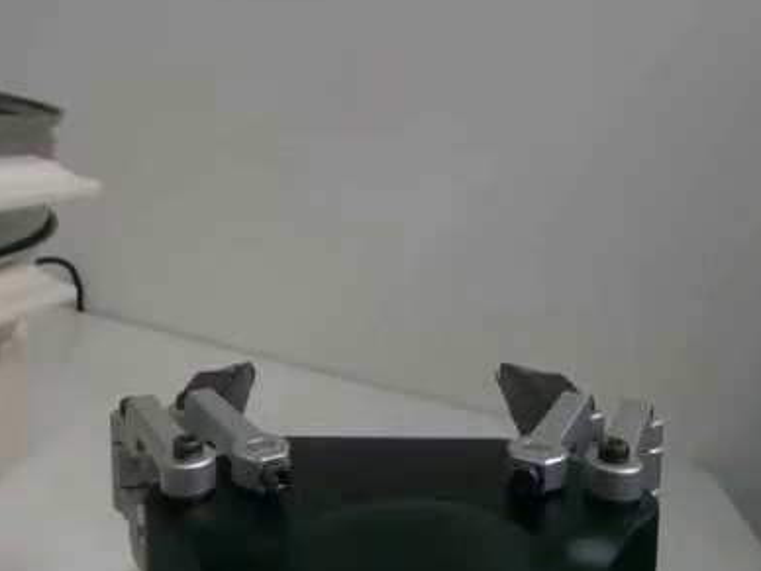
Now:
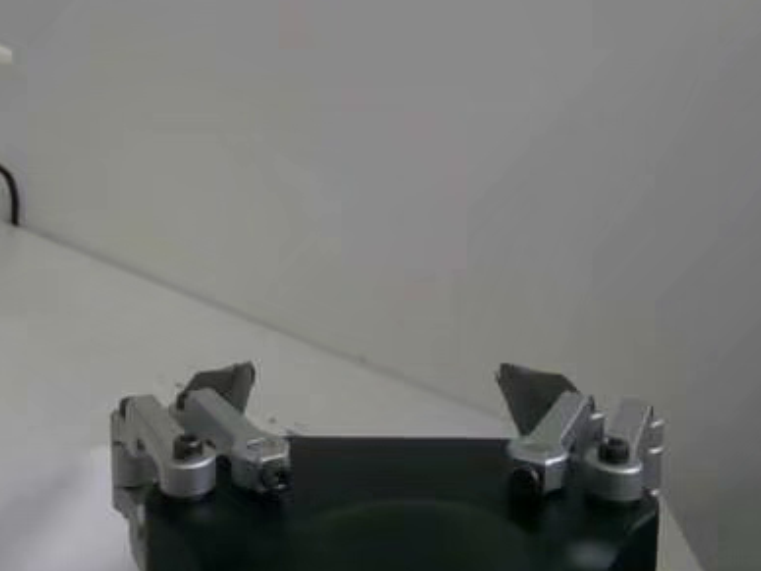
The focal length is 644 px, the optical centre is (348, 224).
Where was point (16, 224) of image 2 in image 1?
[82, 310]
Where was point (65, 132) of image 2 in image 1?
[116, 220]
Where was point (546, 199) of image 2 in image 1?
[567, 225]
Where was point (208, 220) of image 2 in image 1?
[259, 284]
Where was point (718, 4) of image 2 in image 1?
[700, 31]
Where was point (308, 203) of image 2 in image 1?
[349, 256]
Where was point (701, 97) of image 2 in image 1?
[696, 115]
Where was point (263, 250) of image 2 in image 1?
[313, 304]
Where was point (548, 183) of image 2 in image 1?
[567, 211]
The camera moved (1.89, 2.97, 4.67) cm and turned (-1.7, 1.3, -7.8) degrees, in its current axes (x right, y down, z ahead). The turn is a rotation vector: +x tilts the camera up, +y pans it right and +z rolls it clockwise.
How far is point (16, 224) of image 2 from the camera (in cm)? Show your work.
Same point in image 1: (82, 310)
Lens distortion: small
Corrected for the turn = (82, 310) rotated by (1.7, -1.3, 7.8) degrees = (57, 253)
Shift in x = 57 - 16 = 41 px
Pixels from centre = 57 - 348 = -291 px
Depth = (focal length * move right - pixels from centre * move ahead) / shift = (644 * 1.89 - (-291) * 4.67) / 41 = (1217.16 - (-1358.97)) / 41 = 2576.13 / 41 = 62.8 cm
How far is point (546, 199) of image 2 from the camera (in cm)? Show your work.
Same point in image 1: (567, 225)
Lens distortion: small
Corrected for the turn = (567, 225) rotated by (1.7, -1.3, 7.8) degrees = (550, 235)
Shift in y = 235 - 199 = 36 px
Pixels from centre = 235 - 224 = 11 px
Depth = (focal length * move down - pixels from centre * move ahead) / shift = (644 * 2.97 - 11 * 4.67) / 36 = (1912.68 - 51.37) / 36 = 1861.31 / 36 = 51.7 cm
